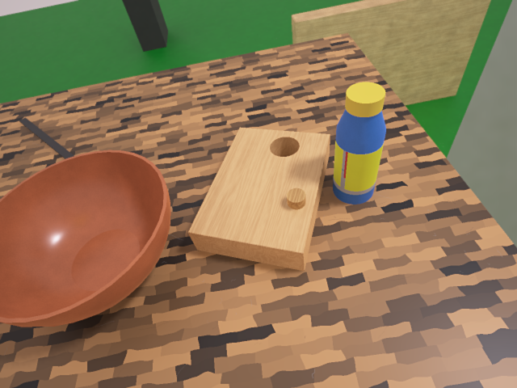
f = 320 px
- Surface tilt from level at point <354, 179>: 90 degrees
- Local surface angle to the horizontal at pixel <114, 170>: 71 degrees
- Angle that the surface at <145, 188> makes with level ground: 61 degrees
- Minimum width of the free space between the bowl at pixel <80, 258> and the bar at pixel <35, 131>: 106 millimeters
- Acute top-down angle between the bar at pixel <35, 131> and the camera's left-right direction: 40 degrees
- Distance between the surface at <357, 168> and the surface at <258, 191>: 95 millimeters
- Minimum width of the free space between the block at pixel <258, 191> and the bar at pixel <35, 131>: 220 millimeters
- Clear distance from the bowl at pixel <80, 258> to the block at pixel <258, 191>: 17 millimeters
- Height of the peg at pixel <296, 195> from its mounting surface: 10 millimeters
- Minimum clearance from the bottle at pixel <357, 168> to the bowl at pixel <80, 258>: 157 millimeters
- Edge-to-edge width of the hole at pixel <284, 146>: 33 millimeters
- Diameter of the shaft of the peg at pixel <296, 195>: 17 millimeters
